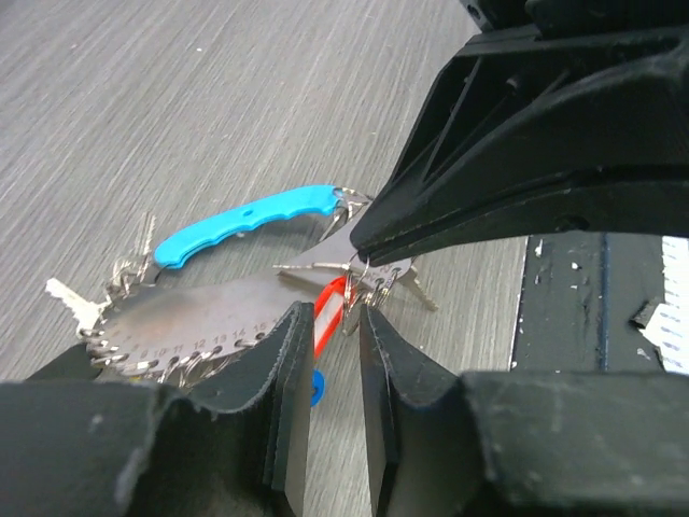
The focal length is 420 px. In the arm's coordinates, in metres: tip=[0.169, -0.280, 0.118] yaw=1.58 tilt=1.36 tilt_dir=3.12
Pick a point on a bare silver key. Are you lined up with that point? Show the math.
Bare silver key: pixel (87, 312)
Going straight down, the gripper lands at: (313, 376)
Gap right in the image ≈ -0.127 m
Gap up in the image ≈ 0.031 m
Image right, in the arm's axes = (cos(yaw), sin(yaw)) = (cos(1.58), sin(1.58)) = (-0.009, 1.000)
Image up, in the arm's axes = (-sin(yaw), cos(yaw)) = (-1.000, -0.009)
Move = gap right × image right + gap up × image up = -0.127 × (-0.009, 1.000) + 0.031 × (-1.000, -0.009) = (-0.030, -0.127) m
New position = tip + move = (0.169, -0.280) + (-0.030, -0.127) = (0.139, -0.407) m
Length of the move = √((-0.030)² + (-0.127)²) = 0.130 m
Lined up (within 0.02 m)? 0.130 ≥ 0.02, so no
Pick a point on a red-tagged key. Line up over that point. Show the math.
Red-tagged key: pixel (331, 301)
Going straight down, the gripper lands at: (313, 376)
Gap right in the image ≈ 0.001 m
Gap up in the image ≈ 0.016 m
Image right, in the arm's axes = (cos(yaw), sin(yaw)) = (cos(1.58), sin(1.58)) = (-0.009, 1.000)
Image up, in the arm's axes = (-sin(yaw), cos(yaw)) = (-1.000, -0.009)
Move = gap right × image right + gap up × image up = 0.001 × (-0.009, 1.000) + 0.016 × (-1.000, -0.009) = (-0.016, 0.001) m
New position = tip + move = (0.169, -0.280) + (-0.016, 0.001) = (0.153, -0.279) m
Length of the move = √((-0.016)² + 0.001²) = 0.016 m
Lined up to begin with (within 0.02 m)? 0.016 < 0.02, so yes
